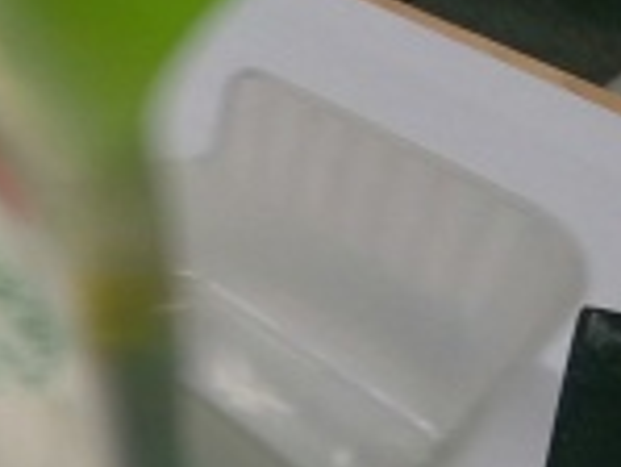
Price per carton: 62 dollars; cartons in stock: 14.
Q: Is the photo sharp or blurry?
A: Blurry, especially on the left
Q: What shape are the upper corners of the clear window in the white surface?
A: The upper corners of the window are rounded.
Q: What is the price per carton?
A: The price per carton is 62 dollars.
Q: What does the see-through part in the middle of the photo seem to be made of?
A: Clear plastic
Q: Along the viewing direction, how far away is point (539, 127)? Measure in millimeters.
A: approx. 434 millimeters
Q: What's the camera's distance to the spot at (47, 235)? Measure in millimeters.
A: approx. 149 millimeters
